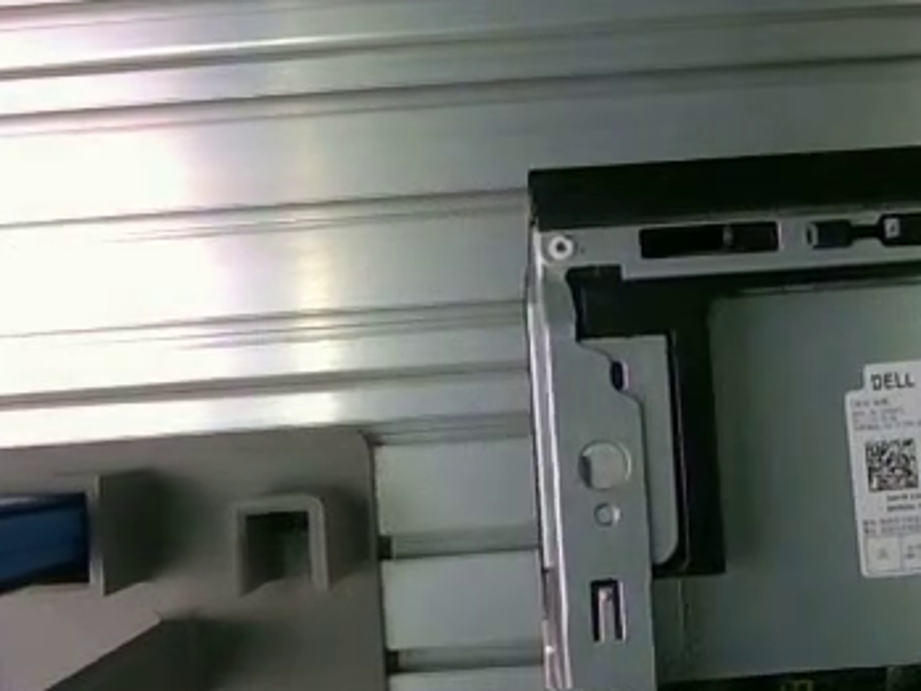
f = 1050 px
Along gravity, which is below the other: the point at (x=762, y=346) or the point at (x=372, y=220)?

point at (x=372, y=220)

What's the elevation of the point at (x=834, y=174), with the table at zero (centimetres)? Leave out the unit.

16.7

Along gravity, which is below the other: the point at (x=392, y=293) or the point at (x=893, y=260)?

point at (x=392, y=293)

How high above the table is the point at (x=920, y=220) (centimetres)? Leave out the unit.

16.7

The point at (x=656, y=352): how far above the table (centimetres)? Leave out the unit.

17.0

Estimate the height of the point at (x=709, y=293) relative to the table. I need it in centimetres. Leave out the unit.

16.6

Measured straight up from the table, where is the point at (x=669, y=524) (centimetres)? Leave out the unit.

16.9

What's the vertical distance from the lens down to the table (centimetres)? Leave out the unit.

36.7

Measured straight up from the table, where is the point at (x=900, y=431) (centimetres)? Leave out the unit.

15.7

